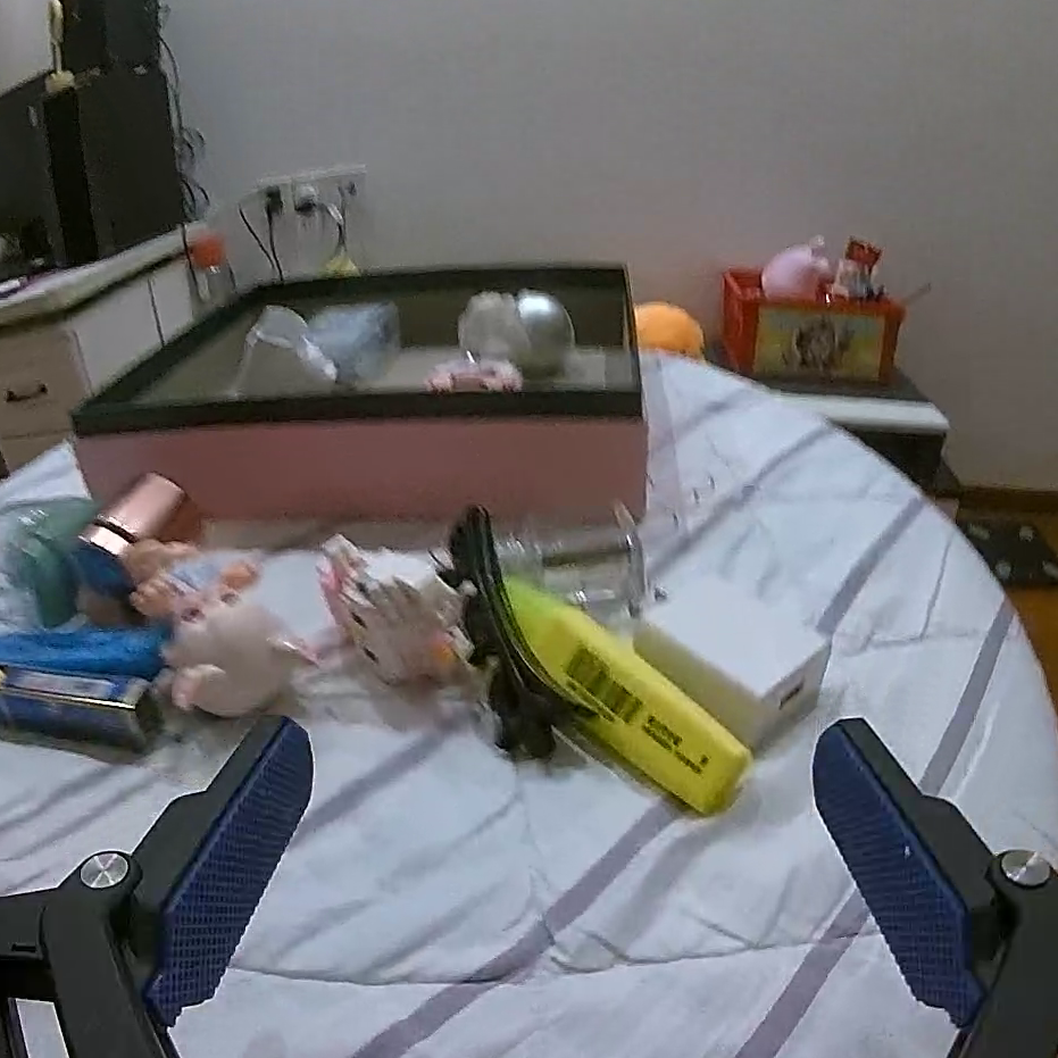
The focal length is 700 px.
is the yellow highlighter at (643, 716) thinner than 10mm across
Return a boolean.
false

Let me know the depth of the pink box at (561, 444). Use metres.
roughly 0.275m

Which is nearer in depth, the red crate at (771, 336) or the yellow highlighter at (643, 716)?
the yellow highlighter

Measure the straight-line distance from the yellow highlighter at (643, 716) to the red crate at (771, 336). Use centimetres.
roughly 115.1cm

